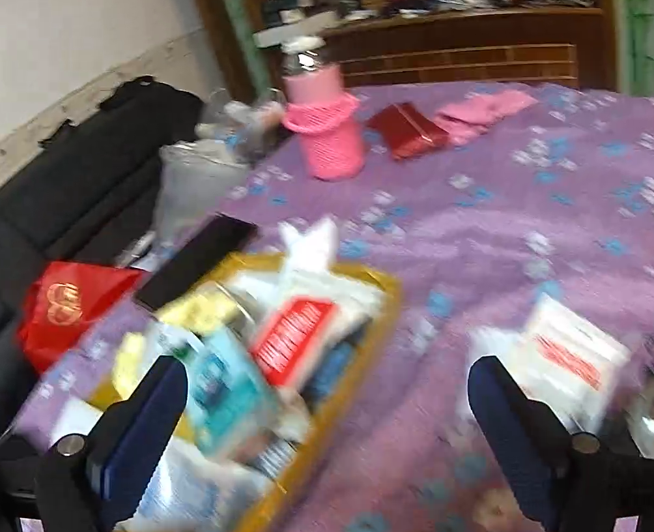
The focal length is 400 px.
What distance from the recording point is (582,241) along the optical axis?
1.027 ft

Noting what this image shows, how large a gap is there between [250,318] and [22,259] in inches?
39.12

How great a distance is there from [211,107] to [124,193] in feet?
1.439

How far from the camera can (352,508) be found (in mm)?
207

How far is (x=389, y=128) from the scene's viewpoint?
0.554 metres

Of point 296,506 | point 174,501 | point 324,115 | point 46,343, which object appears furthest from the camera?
point 46,343

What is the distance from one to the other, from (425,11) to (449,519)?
1272 mm

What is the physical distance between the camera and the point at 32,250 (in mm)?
921

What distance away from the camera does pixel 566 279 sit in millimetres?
284

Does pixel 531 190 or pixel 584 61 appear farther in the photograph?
pixel 584 61

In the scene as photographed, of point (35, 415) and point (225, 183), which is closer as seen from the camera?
point (35, 415)

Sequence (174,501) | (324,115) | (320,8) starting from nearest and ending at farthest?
1. (174,501)
2. (324,115)
3. (320,8)

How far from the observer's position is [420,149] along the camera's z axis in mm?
503

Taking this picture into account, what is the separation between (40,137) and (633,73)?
2.054m

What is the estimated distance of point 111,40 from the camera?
1.261m

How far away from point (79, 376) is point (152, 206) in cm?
97.2

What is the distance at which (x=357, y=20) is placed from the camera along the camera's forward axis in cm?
117.8

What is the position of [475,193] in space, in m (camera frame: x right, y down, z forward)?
(0.162, -0.078, 0.410)

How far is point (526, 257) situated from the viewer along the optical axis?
319mm

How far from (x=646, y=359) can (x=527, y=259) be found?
13.9 cm

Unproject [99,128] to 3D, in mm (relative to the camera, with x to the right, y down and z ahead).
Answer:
(-761, -450, 1126)

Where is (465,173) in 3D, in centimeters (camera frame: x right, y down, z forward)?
(16.4, -10.9, 44.5)

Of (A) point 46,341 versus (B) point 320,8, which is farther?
(B) point 320,8
